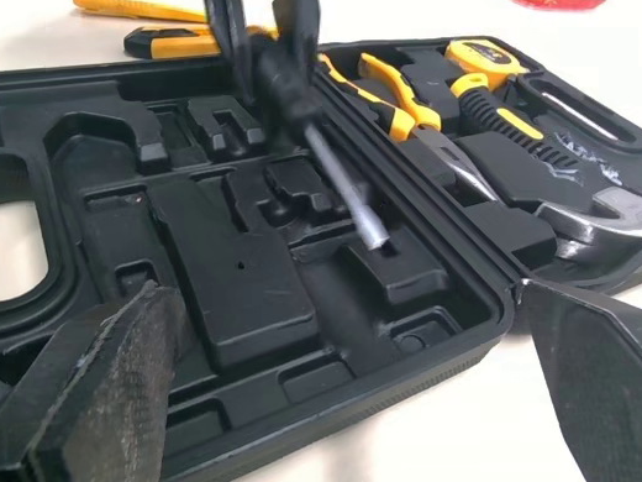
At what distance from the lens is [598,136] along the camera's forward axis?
267 millimetres

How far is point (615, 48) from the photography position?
47.8cm

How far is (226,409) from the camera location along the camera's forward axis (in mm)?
144

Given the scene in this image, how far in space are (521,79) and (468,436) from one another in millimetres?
244

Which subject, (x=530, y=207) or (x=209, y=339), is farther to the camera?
(x=530, y=207)

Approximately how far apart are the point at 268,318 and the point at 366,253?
0.049 meters

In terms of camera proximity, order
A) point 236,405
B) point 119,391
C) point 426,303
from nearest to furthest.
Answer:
point 119,391, point 236,405, point 426,303

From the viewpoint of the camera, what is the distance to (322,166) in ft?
0.750

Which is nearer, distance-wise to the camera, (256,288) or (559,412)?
(559,412)

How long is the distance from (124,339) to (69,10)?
0.414 metres

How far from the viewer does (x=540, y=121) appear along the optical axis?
0.277m

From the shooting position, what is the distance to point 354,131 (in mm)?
250

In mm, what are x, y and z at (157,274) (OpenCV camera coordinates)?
(-60, 12, 176)

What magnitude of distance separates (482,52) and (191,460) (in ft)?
1.083

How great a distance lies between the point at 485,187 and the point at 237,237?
11.9cm

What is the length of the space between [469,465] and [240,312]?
8.7 cm

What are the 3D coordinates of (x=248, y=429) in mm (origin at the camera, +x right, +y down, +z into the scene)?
(-19, 49, 125)

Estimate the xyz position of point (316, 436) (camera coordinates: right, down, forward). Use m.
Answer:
(-0.001, 0.056, 0.138)

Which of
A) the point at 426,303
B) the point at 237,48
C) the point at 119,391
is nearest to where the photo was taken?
the point at 119,391

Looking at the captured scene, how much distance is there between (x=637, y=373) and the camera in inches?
2.56

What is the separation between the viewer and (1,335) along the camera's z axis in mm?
140

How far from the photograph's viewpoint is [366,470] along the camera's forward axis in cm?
14.3
